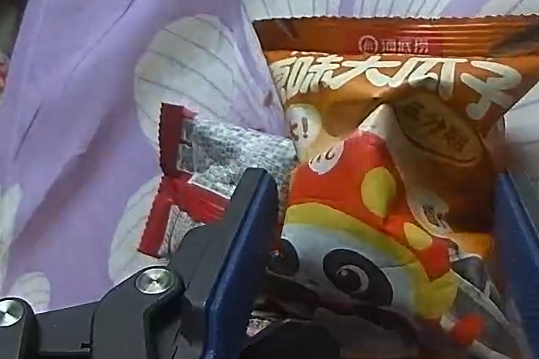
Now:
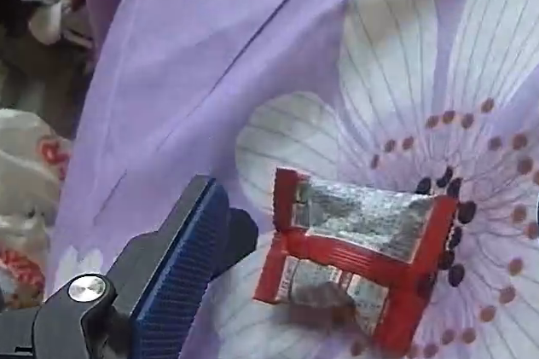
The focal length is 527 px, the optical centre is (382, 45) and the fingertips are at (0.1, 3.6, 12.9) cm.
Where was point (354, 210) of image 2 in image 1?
[233, 158]
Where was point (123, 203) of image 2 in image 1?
[39, 135]
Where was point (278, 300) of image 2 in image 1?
[161, 255]
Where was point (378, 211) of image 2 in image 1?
[258, 162]
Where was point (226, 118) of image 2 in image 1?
[129, 43]
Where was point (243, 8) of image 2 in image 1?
out of view
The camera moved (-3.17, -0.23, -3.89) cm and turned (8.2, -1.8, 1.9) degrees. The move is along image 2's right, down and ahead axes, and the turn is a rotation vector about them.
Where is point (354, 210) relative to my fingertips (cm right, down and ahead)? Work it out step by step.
Match in image 1: (233, 158)
Lens distortion: small
Corrected for the turn = (233, 158) rotated by (-8.2, 1.8, -1.9) degrees = (250, 243)
Parallax in x = 250 − 354 = -104 px
Pixels from centre = 250 − 382 = -132 px
Depth = (focal length × move right − pixels from centre × move ahead) / parallax = (527 × (-3.17) − (-132) × (-3.89)) / (-104) = (-1670.59 − 513.48) / (-104) = -2184.07 / (-104) = 21.0 cm
Right of the camera ≈ -1.2 cm
Down from the camera ≈ 6.8 cm
Offset = (right, down, depth) − fingertips = (-1.2, 6.8, 21.0) − (0.1, 3.6, 12.9) = (-1.3, 3.2, 8.1) cm
If I closed now, would that point be between the fingertips? no
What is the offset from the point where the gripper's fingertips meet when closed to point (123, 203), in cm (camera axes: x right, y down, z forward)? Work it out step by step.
Match in image 1: (39, 135)
Lens distortion: too large to triangulate
Depth by eye ≈ 31.3 cm
Right of the camera ≈ -17.5 cm
Down from the camera ≈ 10.6 cm
Offset = (right, down, depth) − fingertips = (-17.5, 10.6, 31.3) − (0.1, 3.6, 12.9) = (-17.6, 7.0, 18.4) cm
If I closed now, would that point be between the fingertips? no
